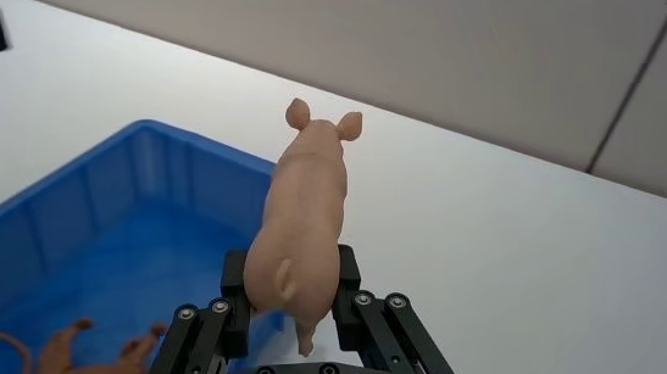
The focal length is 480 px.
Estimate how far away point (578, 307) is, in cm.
34.8
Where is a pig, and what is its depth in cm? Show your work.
Pixel: (292, 266)
Opposite edges: (264, 219), (339, 236)
Apparent size = sqrt((339 - 264)^2 + (236 - 219)^2) = 77 px
True size ≈ 2.5 cm
Depth = focal length * true size / apparent size = 480 * 2.5 / 77 = 15.6 cm
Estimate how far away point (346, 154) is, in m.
0.488
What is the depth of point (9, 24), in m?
0.693
